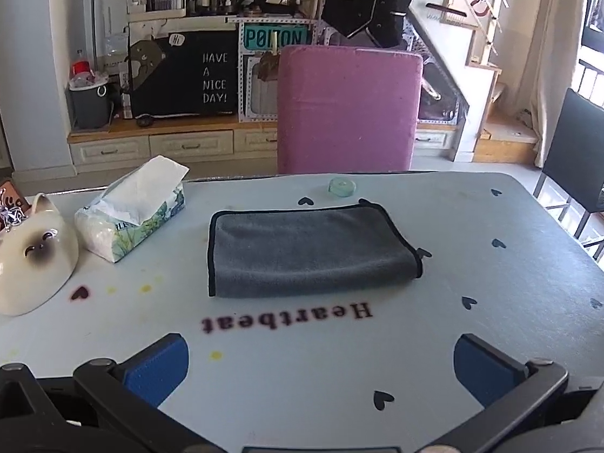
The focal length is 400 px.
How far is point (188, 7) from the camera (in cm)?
179.0
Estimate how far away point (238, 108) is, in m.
2.14
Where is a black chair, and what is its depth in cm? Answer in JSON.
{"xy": [586, 151], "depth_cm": 149.8}
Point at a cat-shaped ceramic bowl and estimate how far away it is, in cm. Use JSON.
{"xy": [24, 264], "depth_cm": 41.8}
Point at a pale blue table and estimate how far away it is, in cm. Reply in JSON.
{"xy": [511, 282], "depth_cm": 59.4}
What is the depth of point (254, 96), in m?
2.06
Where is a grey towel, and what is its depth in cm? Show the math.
Pixel: (309, 251)
Opposite edges: (207, 258), (407, 241)
Size in the image = √((407 − 207)² + (258 − 241)²) = 201 px
True size ≈ 29.6 cm
Distance from the camera = focal length × true size / size in the image = 400 × 29.6 / 201 = 58.9 cm
